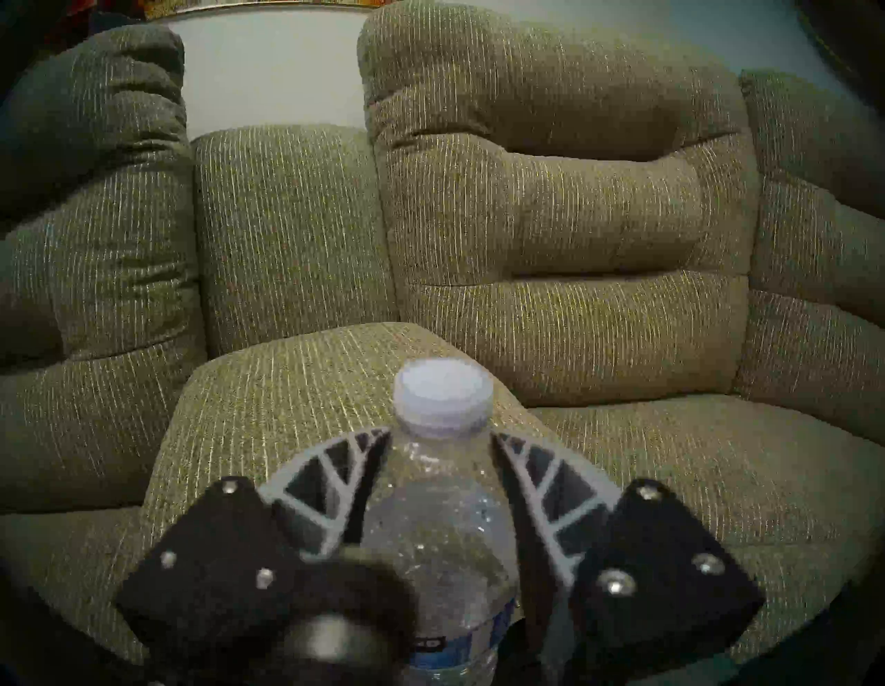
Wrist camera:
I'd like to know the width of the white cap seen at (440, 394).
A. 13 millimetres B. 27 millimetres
B
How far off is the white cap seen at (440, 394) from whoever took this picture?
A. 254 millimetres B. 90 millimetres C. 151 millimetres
B
